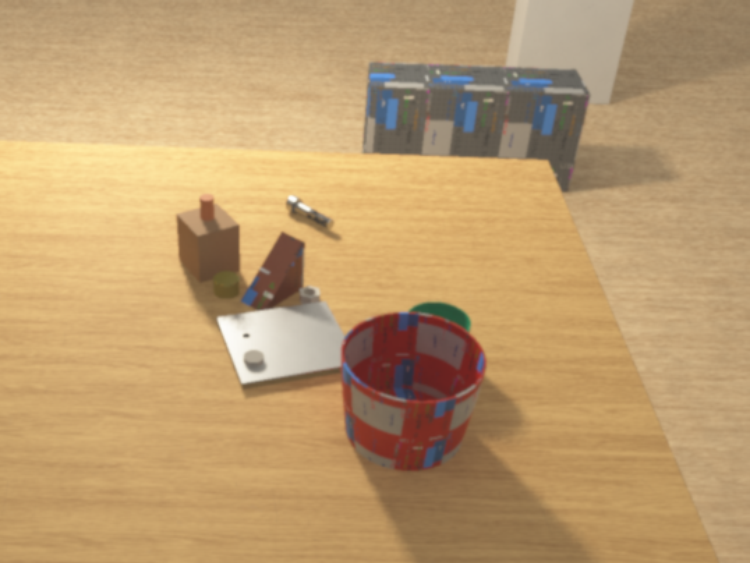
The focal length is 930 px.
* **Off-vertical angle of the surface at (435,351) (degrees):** 6
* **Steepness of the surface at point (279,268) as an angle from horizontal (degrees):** 43
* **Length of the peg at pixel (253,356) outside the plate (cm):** 0.7
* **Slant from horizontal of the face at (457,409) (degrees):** 85
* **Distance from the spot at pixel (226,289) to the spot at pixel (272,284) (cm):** 6.1
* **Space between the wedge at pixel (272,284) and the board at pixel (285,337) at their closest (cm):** 0.6
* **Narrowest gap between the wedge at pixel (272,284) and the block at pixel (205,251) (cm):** 5.0
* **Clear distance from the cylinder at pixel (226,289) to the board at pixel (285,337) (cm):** 4.8
